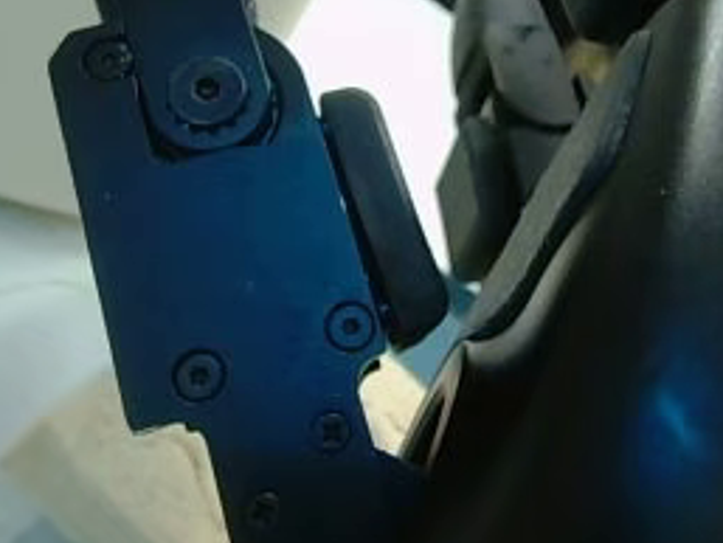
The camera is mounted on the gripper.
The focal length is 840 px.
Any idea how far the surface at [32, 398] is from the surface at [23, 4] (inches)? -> approximately 3.9 in
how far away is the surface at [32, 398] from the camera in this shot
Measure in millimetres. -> approximately 218 mm
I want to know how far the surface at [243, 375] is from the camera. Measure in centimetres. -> approximately 7.0 cm
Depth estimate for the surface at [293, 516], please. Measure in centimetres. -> approximately 7.0 cm
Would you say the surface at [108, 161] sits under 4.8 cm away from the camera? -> no
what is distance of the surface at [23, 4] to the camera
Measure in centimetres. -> approximately 21.5 cm
